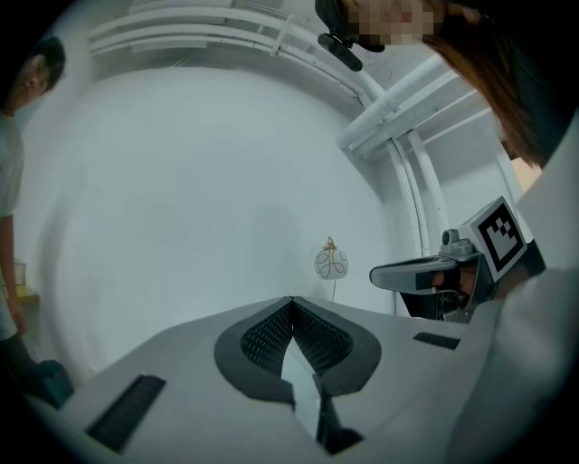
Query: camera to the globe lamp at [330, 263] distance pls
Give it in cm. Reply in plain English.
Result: The globe lamp at [330, 263] sits 45.9 cm from the camera.
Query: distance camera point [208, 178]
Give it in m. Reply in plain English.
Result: From the lens, point [208, 178] is about 0.546 m away.
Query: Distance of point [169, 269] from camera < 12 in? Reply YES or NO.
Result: NO
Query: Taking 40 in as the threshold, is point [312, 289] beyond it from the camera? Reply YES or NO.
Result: NO
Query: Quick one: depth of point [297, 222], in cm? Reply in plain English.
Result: Point [297, 222] appears at a camera distance of 70.0 cm.
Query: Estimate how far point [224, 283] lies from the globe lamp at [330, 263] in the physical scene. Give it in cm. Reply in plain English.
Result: As the crow flies, the globe lamp at [330, 263] to point [224, 283] is 42.1 cm.
